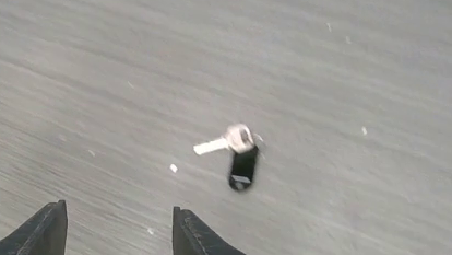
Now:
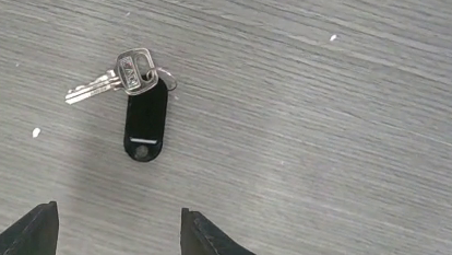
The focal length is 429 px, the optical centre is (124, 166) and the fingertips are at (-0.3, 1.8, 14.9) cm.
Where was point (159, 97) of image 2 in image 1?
[253, 155]
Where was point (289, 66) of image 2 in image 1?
[337, 144]
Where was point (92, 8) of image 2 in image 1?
[217, 102]
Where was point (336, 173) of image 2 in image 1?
[370, 214]
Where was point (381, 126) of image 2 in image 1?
[400, 187]
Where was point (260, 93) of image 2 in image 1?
[317, 158]
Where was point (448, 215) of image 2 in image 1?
out of view
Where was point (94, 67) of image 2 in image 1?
[216, 134]
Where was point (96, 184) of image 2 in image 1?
[207, 204]
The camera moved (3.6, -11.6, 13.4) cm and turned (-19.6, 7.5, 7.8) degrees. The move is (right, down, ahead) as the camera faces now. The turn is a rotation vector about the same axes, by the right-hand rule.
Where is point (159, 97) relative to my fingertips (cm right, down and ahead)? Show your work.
In image 1: (253, 155)
Lens distortion: small
With the camera's turn undone = (253, 155) rotated by (19.6, -7.5, -7.8) degrees = (188, -11)
Disparity in y = -11 - 97 = -108 px
Pixels from centre = -11 - 166 = -177 px
Depth = (focal length * move down - pixels from centre * move ahead) / disparity = (429 * (-11.6) - (-177) * 13.4) / (-108) = (-4976.4 - (-2371.8)) / (-108) = -2604.6 / (-108) = 24.1 cm
Right of the camera = (x - centre x) * depth / focal length = (159 - 124) * 24.1 / 429 = 2.0 cm
Down from the camera = (y - centre y) * depth / focal length = (97 - 166) * 24.1 / 429 = -3.9 cm
Offset = (right, down, depth) - fingertips = (2.0, -3.9, 24.1) - (-0.3, 1.8, 14.9) = (2.3, -5.7, 9.2) cm
Between the fingers? no
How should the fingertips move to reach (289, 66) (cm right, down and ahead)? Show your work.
In image 1: (337, 144)
Lens distortion: small
With the camera's turn undone = (337, 144) rotated by (19.6, -7.5, -7.8) degrees = (271, -33)
Disparity in y = -33 - 66 = -99 px
Pixels from centre = -33 - 166 = -199 px
Depth = (focal length * move down - pixels from centre * move ahead) / disparity = (429 * (-11.6) - (-199) * 13.4) / (-99) = (-4976.4 - (-2666.6)) / (-99) = -2309.8 / (-99) = 23.3 cm
Right of the camera = (x - centre x) * depth / focal length = (289 - 124) * 23.3 / 429 = 9.0 cm
Down from the camera = (y - centre y) * depth / focal length = (66 - 166) * 23.3 / 429 = -5.4 cm
Offset = (right, down, depth) - fingertips = (9.0, -5.4, 23.3) - (-0.3, 1.8, 14.9) = (9.3, -7.2, 8.4) cm
Between the fingers? no
